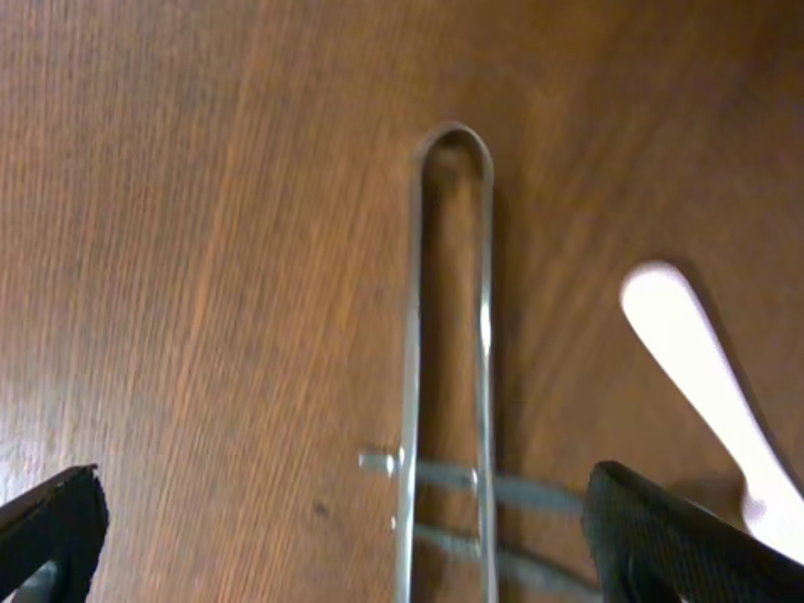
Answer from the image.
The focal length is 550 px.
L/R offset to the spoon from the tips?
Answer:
right by 0.107 m
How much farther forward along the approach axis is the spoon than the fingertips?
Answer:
0.096 m
